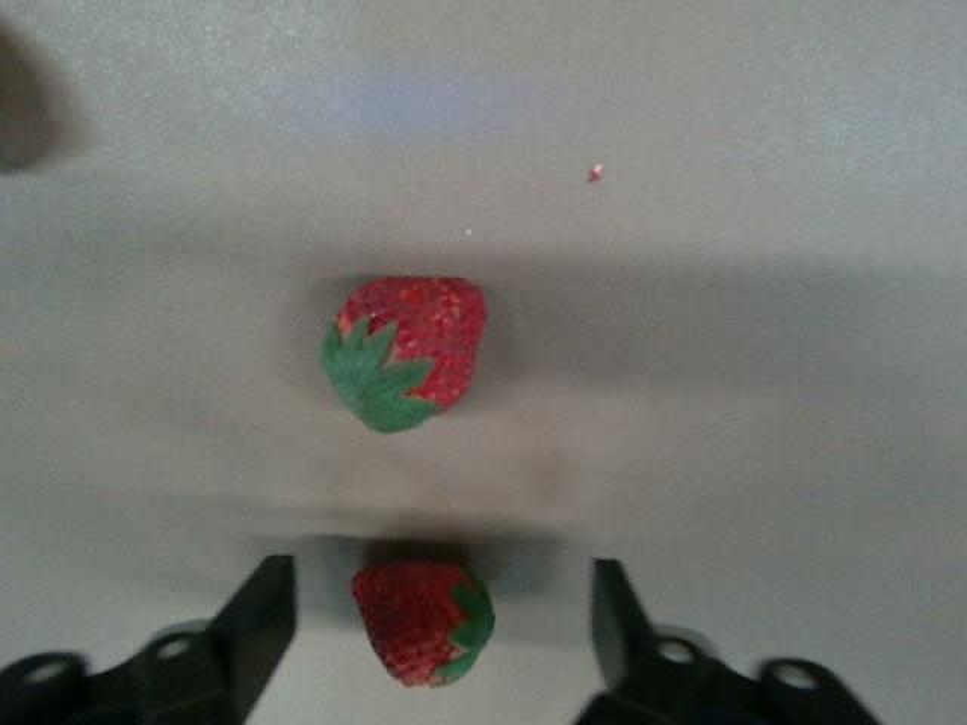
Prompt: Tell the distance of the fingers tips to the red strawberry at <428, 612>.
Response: 17 mm

